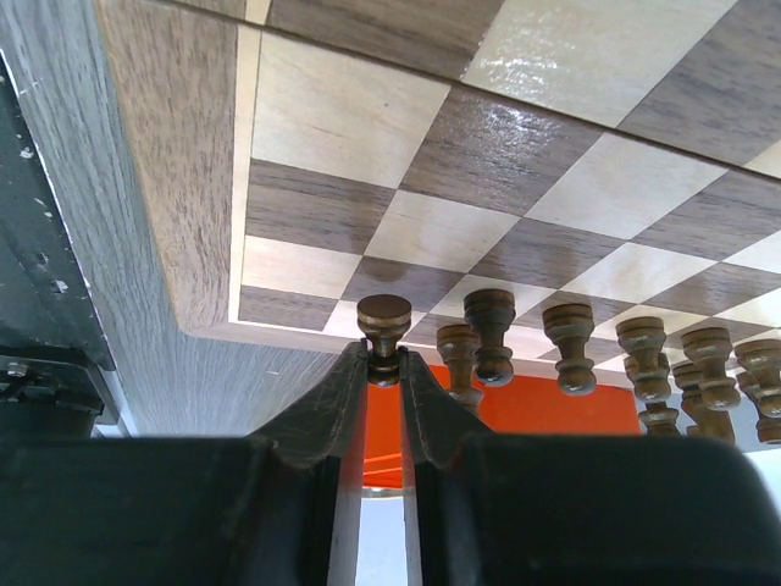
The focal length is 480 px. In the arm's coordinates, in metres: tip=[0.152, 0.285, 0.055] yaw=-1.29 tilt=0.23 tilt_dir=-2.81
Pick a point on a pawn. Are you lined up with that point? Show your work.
Pawn: at (568, 324)
Spot straight below the gripper: (383, 304)
Offset right in the picture ≈ 0.059 m
Offset up in the picture ≈ 0.003 m
Picture right, in the arm's axes = (cos(yaw), sin(yaw)) = (cos(-1.29), sin(-1.29)) = (0.277, -0.961)
Picture up, in the arm's axes = (-sin(yaw), cos(yaw)) = (0.961, 0.277)
Move = offset right · picture right + offset up · picture up = 0.059 · (0.277, -0.961) + 0.003 · (0.961, 0.277) = (0.019, -0.056) m
New position = tip + move = (0.152, 0.285) + (0.019, -0.056) = (0.171, 0.229) m
Length of the move = √(0.019² + (-0.056)²) = 0.059 m
Lined up (within 0.02 m)? 0.059 ≥ 0.02, so no
